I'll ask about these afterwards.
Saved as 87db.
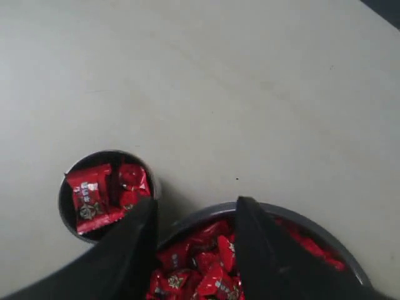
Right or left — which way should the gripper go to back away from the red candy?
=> right
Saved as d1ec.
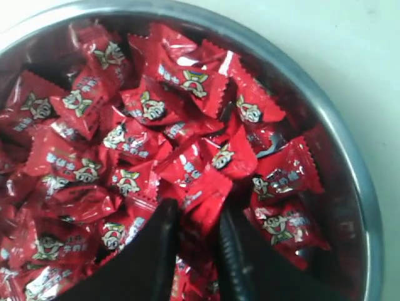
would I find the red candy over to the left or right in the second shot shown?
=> right
